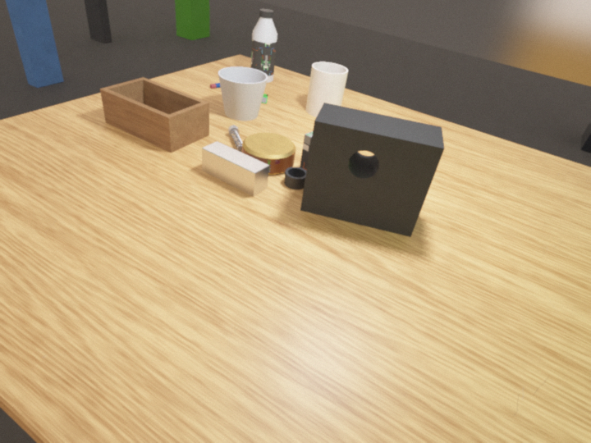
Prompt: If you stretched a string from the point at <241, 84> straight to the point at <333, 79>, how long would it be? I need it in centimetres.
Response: about 18.3 cm

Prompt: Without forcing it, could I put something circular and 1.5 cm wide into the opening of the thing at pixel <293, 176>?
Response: yep

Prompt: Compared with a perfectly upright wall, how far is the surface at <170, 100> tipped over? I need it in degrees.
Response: about 0 degrees

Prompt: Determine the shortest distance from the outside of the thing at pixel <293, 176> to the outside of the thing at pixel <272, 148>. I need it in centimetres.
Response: about 1.2 cm

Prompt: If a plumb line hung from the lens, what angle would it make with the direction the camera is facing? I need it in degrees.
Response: about 53 degrees

